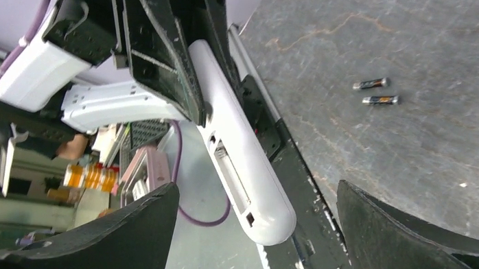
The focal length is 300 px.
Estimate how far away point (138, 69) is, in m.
0.215
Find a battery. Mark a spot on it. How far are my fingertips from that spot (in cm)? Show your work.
Where the fingertips would meet: pixel (256, 187), depth ≈ 14.9 cm
Battery: pixel (379, 83), depth ≈ 33.1 cm
Forward = object depth − fingertip depth = 33.1 − 14.9 = 18.2 cm
Right of the fingertips ≈ 13.5 cm
Down from the fingertips ≈ -9.5 cm
Total distance = √(forward² + right² + down²) = √(18.2² + 13.5² + (-9.5)²) = 24.6 cm
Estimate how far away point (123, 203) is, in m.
0.827
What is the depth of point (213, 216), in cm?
54.4
